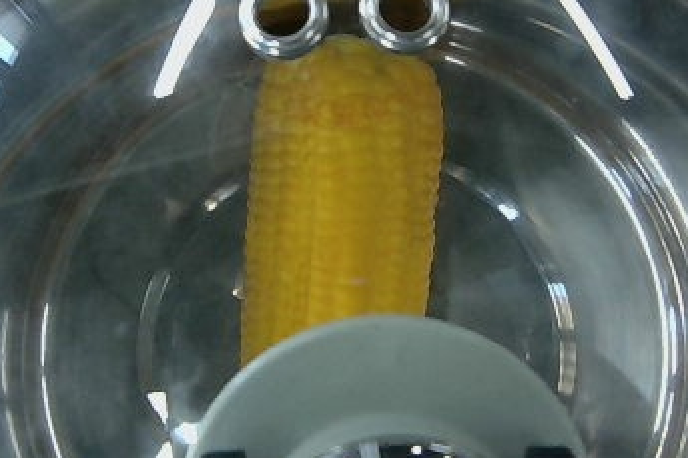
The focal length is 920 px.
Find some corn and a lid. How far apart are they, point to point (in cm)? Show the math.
Corn: at (347, 120), depth ≈ 22.6 cm
Lid: at (685, 220), depth ≈ 23.9 cm
Gap in the image plane ≈ 9.1 cm
Depth gap = 23.9 - 22.6 = 1.3 cm
Distance = sqrt(gap in the image plane^2 + depth gap^2) = sqrt(9.1^2 + 1.3^2) = 9.2 cm
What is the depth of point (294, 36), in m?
0.222
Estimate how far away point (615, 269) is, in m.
0.264
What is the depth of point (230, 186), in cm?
27.4
